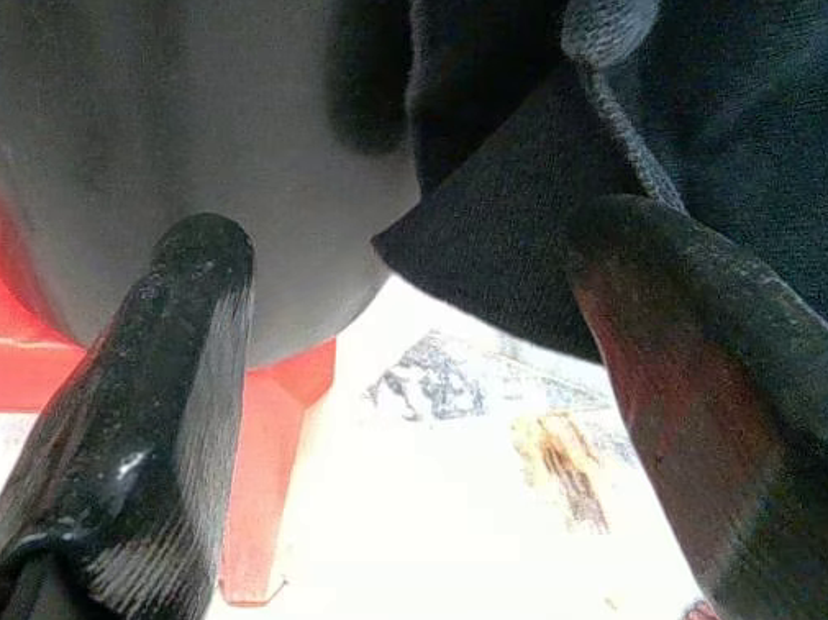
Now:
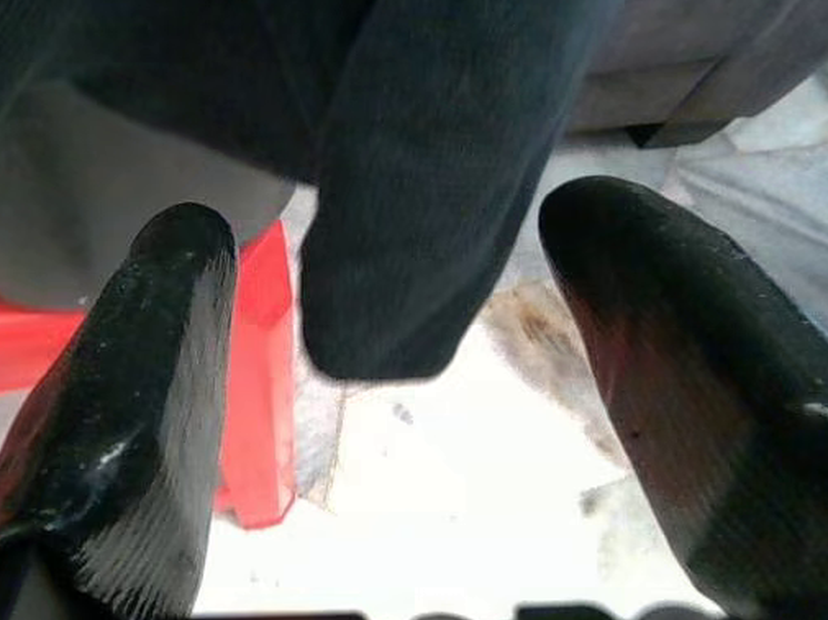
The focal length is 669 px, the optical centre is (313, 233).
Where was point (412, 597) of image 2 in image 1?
out of view
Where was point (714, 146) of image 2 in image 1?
hidden
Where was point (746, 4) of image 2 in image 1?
hidden
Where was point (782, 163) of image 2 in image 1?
hidden
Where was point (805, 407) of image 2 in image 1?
on the gripper
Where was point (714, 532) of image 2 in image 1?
on the gripper
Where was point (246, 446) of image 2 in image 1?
[254, 519]
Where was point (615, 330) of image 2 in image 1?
on the gripper
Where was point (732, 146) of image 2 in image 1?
hidden
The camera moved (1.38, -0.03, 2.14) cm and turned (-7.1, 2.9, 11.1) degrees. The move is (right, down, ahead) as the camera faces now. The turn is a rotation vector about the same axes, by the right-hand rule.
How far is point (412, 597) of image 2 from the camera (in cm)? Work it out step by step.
In image 1: out of view, so can't triangulate
Estimated depth: about 64.2 cm
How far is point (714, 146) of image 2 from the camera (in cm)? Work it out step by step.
In image 1: hidden, so can't triangulate
Estimated depth: about 104.9 cm
